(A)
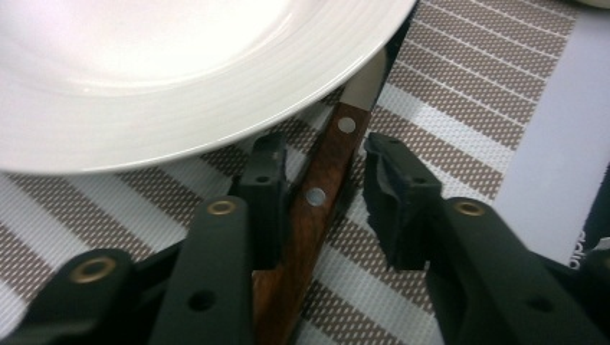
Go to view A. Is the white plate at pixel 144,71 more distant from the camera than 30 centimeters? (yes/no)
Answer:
no
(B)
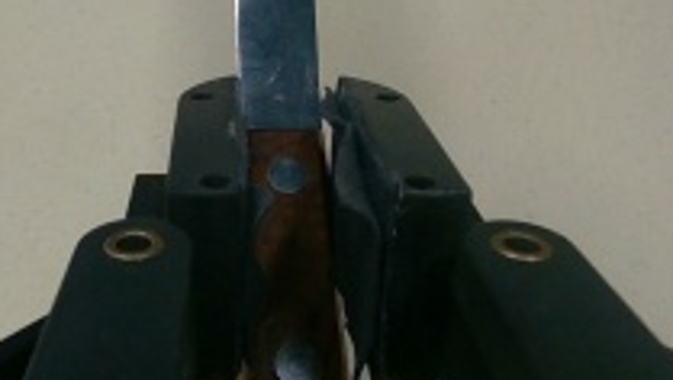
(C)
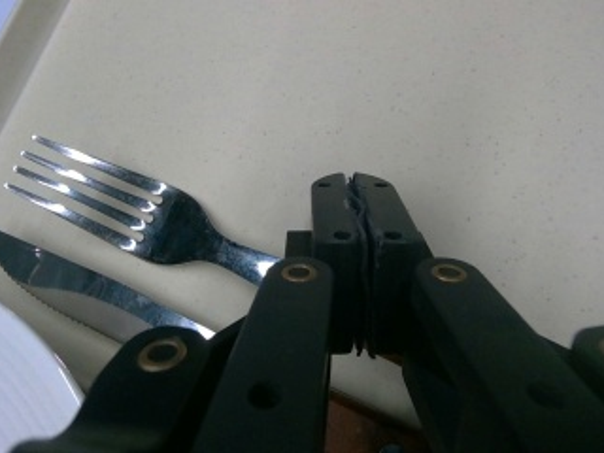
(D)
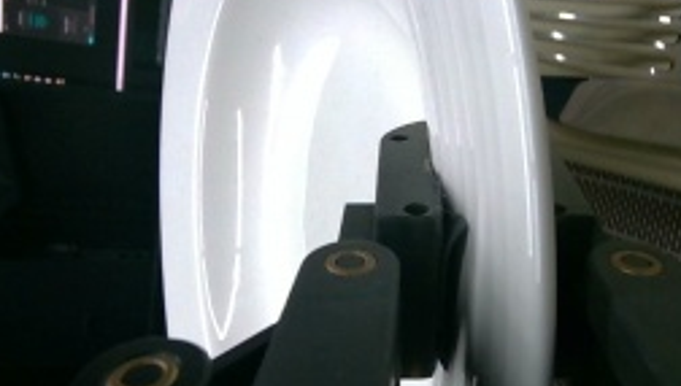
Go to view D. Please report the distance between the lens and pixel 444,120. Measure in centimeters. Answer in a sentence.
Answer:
The depth is 9.1 centimeters.
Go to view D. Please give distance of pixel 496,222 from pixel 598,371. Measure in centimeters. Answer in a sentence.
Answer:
The distance is about 2.3 centimeters.
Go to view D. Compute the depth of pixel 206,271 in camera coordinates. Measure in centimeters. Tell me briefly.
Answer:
Roughly 24.1 centimeters from the viewpoint.
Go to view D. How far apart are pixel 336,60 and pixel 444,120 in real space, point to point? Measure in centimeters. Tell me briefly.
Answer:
About 10.9 centimeters.
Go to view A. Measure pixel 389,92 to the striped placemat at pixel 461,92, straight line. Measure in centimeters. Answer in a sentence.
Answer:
It comes to 2.9 centimeters.
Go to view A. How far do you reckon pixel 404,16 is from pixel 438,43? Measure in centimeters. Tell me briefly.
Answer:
About 5.2 centimeters, straight-line.
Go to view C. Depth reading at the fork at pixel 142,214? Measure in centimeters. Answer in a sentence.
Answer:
I'd say 13.3 centimeters.
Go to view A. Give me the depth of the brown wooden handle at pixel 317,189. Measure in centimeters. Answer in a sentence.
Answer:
It's about 9.5 centimeters away.
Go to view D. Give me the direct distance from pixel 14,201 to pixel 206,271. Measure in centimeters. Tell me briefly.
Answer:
Around 199.3 centimeters, point to point.
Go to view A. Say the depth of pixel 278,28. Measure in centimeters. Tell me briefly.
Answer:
About 12.5 centimeters from the camera.
